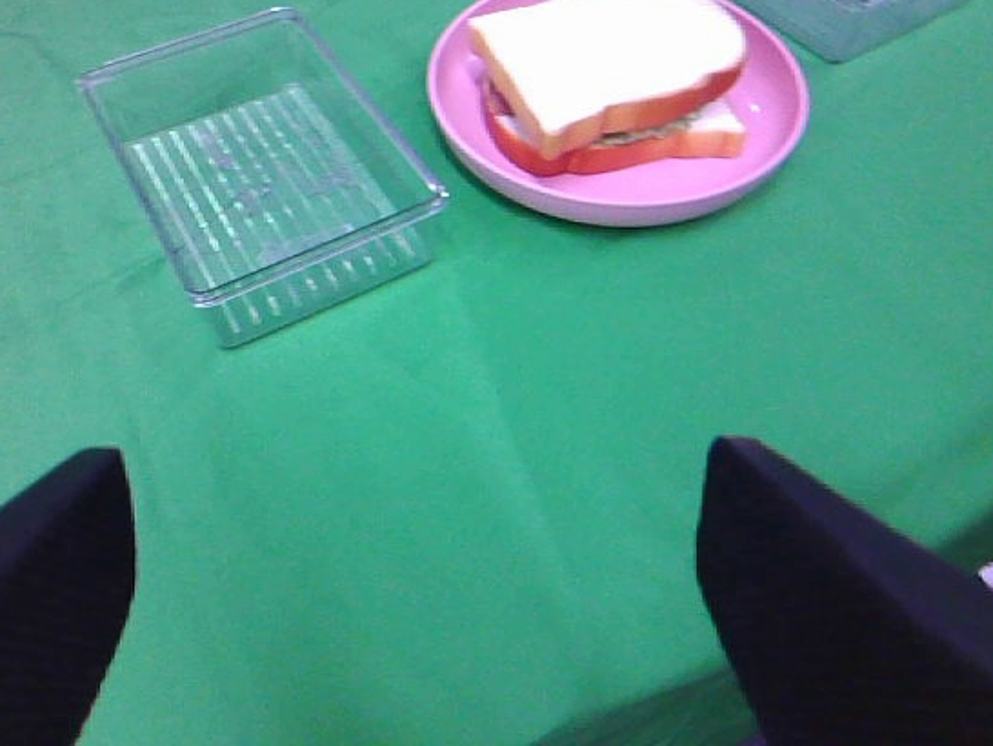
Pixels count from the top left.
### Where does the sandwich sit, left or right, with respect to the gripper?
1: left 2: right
2

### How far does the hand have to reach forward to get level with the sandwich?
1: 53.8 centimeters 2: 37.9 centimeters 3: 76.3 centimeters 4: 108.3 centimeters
2

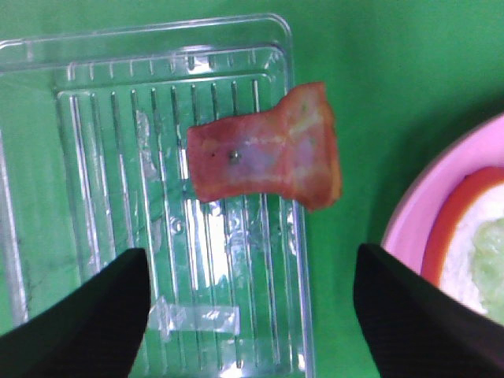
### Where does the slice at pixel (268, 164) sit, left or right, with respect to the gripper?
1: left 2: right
2

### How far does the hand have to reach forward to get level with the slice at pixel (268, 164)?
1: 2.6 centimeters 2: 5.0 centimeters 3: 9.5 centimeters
3

